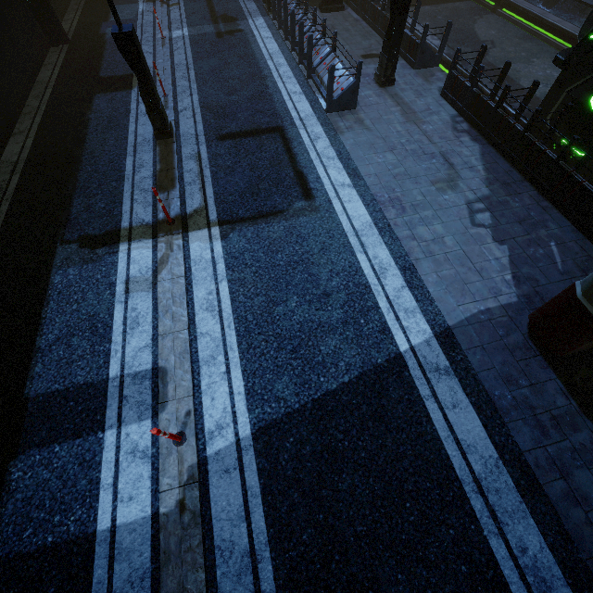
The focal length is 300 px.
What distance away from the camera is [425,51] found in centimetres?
1051

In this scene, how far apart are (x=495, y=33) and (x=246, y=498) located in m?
22.6

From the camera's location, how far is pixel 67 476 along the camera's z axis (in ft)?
14.3

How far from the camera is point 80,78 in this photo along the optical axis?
36.2 feet

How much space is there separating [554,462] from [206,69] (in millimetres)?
14831

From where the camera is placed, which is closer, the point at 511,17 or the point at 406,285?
the point at 406,285

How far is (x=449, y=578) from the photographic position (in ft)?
12.2

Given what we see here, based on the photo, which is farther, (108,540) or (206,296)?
(206,296)

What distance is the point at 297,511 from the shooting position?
13.4 ft

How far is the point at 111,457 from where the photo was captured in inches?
176

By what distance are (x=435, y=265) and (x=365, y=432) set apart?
372 cm

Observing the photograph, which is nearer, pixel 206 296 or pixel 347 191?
pixel 206 296

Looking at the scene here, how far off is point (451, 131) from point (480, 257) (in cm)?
482

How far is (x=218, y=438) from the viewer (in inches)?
181

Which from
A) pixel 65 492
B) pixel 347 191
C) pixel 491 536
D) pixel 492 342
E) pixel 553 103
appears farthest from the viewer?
pixel 553 103

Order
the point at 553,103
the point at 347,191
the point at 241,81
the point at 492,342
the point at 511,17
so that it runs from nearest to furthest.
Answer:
the point at 492,342
the point at 347,191
the point at 553,103
the point at 241,81
the point at 511,17

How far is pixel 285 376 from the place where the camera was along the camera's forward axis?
5.07 meters

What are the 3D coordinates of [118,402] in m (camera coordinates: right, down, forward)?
(-2.94, 1.75, 4.89)

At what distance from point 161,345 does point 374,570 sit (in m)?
4.60

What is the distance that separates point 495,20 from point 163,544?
25.4 m

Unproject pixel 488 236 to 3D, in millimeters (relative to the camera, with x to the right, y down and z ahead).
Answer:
(4306, -1339, 6641)

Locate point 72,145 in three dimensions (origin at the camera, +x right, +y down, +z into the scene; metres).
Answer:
(-6.60, -4.44, 8.75)

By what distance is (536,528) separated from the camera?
3951 millimetres
